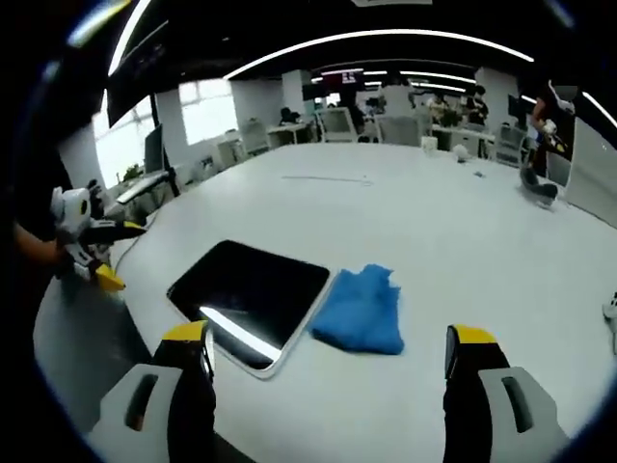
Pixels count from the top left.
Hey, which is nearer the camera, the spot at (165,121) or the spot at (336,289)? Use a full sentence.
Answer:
Between the spot at (165,121) and the spot at (336,289), the lens is nearest to the spot at (336,289).
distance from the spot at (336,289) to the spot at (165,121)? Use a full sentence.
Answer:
The vector from the spot at (336,289) to the spot at (165,121) has a length of 5319 mm.
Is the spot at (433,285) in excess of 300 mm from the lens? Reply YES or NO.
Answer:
NO
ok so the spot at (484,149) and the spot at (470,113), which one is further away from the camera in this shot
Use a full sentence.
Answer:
Of the spot at (484,149) and the spot at (470,113), the one sitting further away is the spot at (470,113).
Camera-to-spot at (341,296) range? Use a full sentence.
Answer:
In camera coordinates, the spot at (341,296) has a depth of 218 mm.
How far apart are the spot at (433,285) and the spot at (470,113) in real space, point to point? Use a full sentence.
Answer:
distance from the spot at (433,285) to the spot at (470,113) is roughly 4471 mm
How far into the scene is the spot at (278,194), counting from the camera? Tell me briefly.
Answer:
The spot at (278,194) sits 523 mm from the camera.
